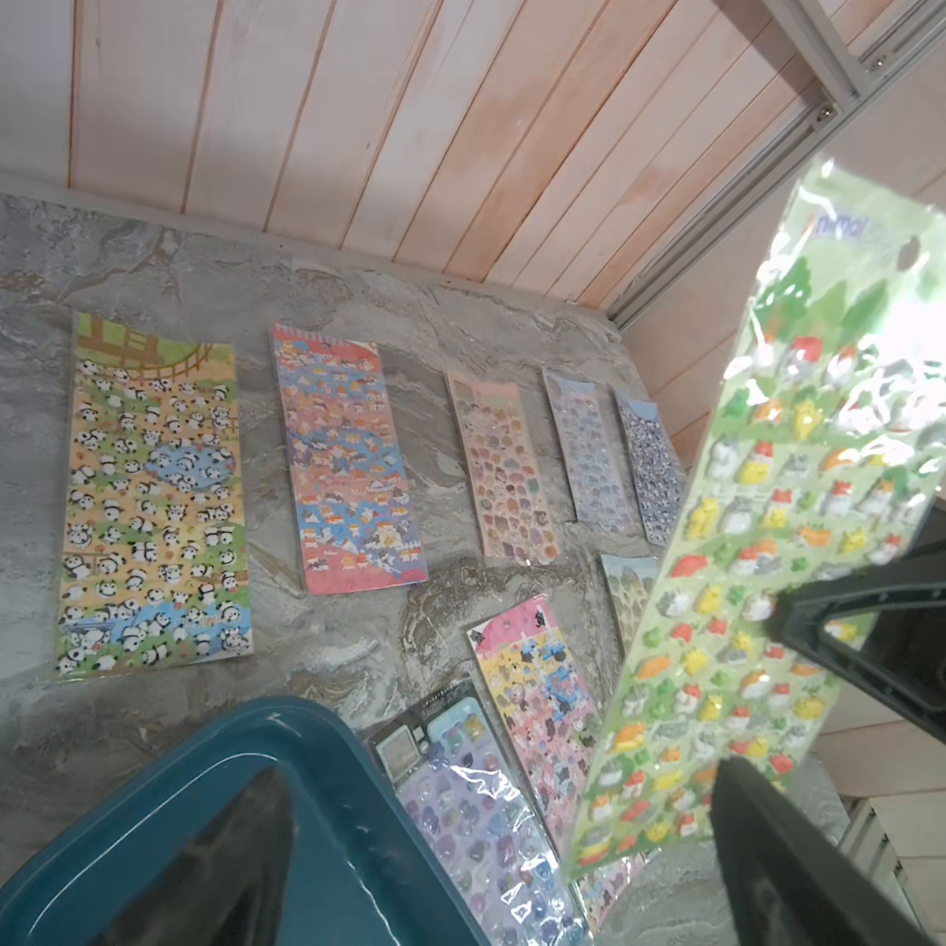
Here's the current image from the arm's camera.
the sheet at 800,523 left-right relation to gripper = right
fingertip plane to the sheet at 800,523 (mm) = 59
